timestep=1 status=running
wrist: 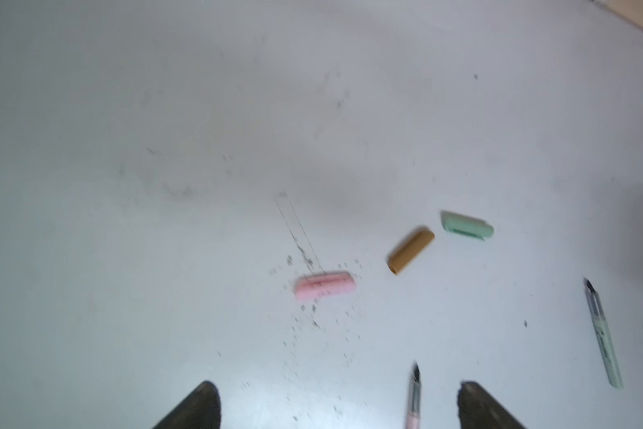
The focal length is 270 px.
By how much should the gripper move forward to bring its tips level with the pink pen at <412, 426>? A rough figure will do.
~0.11 m
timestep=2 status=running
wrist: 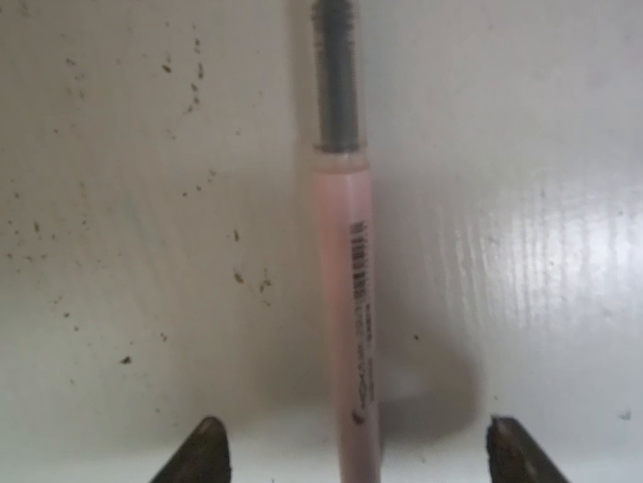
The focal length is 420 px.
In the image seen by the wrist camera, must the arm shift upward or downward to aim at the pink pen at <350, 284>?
up
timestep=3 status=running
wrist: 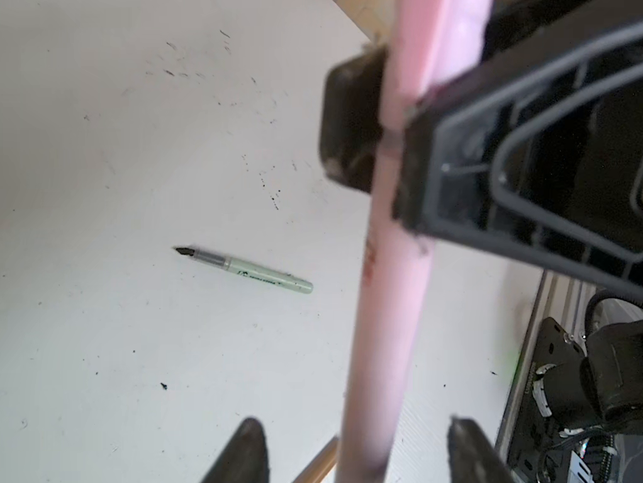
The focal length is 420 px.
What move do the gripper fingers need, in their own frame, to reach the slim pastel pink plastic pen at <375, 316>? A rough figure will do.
0.00 m right, 0.04 m up and 0.01 m back
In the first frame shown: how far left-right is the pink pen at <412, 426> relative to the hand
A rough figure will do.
0.07 m right
